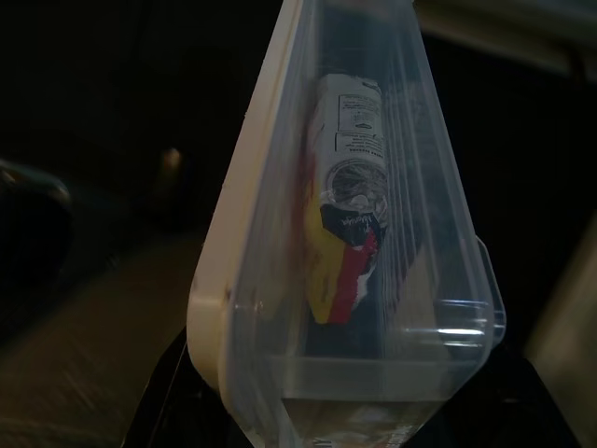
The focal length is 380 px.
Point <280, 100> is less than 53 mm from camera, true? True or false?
False
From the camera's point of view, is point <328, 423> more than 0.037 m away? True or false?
True
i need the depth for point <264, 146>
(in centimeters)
8.6 cm
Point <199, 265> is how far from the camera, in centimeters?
6.4 cm
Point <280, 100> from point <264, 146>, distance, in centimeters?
2.1 cm
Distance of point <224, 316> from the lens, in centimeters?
6.0 cm
